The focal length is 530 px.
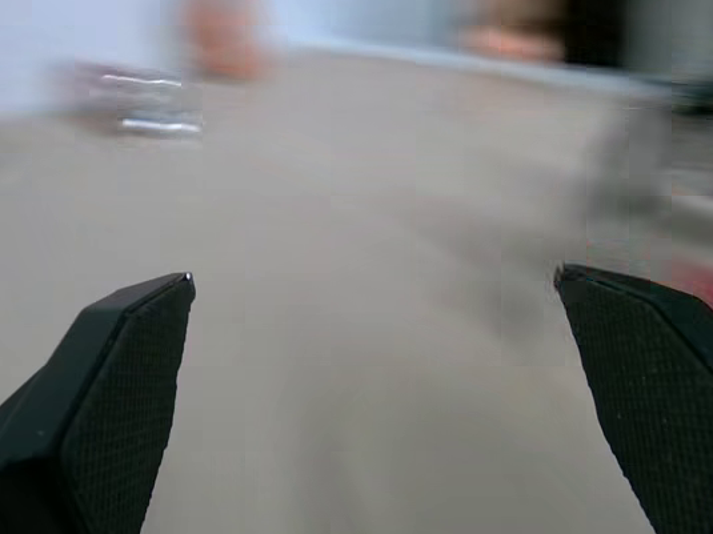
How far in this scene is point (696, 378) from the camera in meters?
0.066

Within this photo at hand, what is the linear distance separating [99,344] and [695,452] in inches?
3.00

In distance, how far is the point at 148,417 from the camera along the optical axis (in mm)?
76

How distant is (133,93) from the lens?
1.685 ft

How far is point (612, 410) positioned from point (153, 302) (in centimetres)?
7.4

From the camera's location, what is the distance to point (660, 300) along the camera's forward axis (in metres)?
0.077

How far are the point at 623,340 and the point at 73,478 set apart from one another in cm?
7.7

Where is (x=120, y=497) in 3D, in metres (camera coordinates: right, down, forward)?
(-0.030, 0.030, 0.066)

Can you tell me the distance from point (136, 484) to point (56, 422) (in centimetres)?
2.0

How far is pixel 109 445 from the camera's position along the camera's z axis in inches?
2.51

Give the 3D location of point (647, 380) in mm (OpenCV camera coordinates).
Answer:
(41, 16, 76)

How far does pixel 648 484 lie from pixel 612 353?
19 mm

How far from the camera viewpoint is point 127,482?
0.223ft

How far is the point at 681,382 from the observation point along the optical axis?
69 millimetres

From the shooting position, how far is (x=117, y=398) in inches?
2.60

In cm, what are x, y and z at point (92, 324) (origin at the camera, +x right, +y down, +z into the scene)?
(-3.6, 0.8, 7.0)

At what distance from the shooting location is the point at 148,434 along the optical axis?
0.075m
